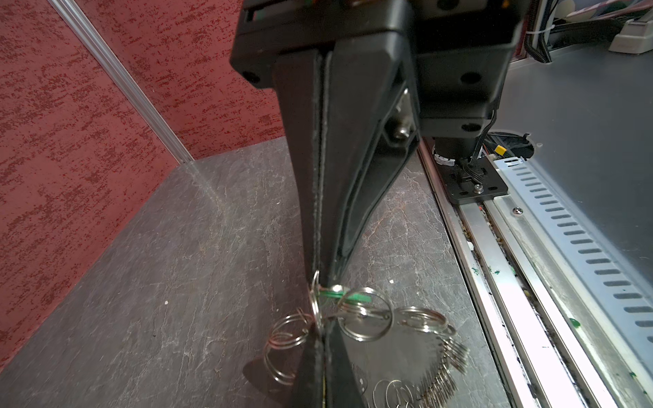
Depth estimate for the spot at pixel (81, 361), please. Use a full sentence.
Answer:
In this image, the depth of the spot at pixel (81, 361) is roughly 13.1 in.
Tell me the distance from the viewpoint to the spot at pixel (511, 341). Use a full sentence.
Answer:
The spot at pixel (511, 341) is at a depth of 8.4 in.
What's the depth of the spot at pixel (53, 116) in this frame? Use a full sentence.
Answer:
The distance from the camera to the spot at pixel (53, 116) is 19.4 in.
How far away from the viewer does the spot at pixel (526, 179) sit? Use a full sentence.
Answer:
Along the camera's viewing axis, the spot at pixel (526, 179) is 12.5 in out.
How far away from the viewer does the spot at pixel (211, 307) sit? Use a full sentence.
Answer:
From the viewpoint of this photo, the spot at pixel (211, 307) is 13.0 in away.
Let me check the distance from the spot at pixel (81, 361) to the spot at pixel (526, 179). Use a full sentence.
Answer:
As the crow flies, the spot at pixel (81, 361) to the spot at pixel (526, 179) is 26.6 in.
